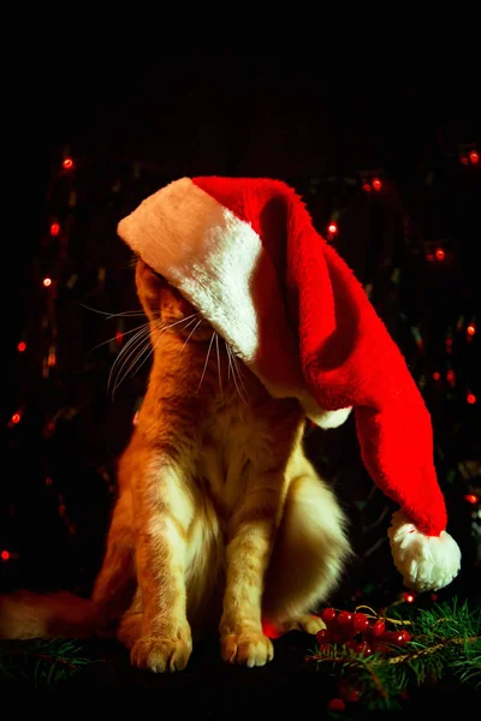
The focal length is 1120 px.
**Question:** From this vantage point, how far off is the white pom pom? Tell me briefly.
**Answer:** It's roughly 82.0 centimetres from the lens.

**Question:** From this vantage point, how far off is the red santa hat located at x=302, y=339? Tell me briefly.
**Answer:** It's roughly 83.7 centimetres from the lens.

**Question:** From this vantage point, how far off is the white fur trim on hat located at x=224, y=284? Tell me briefly.
**Answer:** It's roughly 85.5 centimetres from the lens.

